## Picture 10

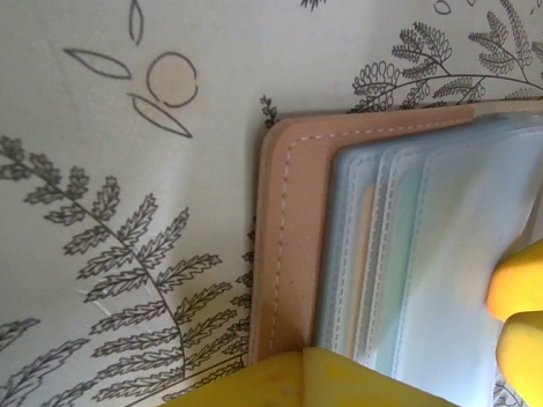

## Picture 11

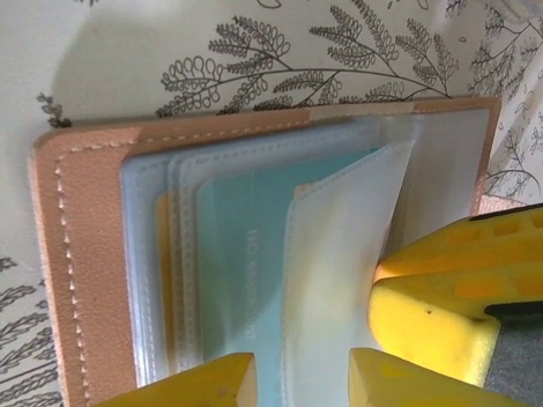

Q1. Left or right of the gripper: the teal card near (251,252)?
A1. left

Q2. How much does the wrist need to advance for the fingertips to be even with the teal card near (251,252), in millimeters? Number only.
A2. 15

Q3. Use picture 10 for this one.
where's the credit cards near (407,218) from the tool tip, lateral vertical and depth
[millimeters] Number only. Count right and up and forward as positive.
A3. (22, 27, 18)

